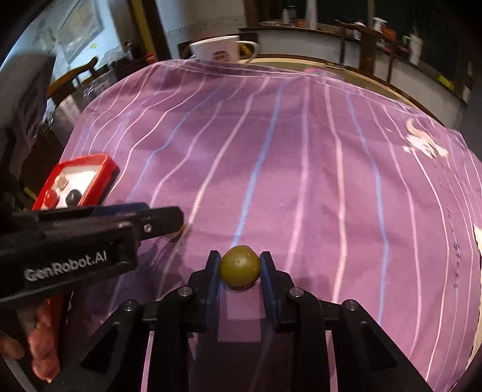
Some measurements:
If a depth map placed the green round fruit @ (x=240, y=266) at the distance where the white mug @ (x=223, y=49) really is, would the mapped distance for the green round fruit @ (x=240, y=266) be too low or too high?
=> too high
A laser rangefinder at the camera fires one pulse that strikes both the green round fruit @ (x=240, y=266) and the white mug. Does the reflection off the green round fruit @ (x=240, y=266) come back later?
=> no
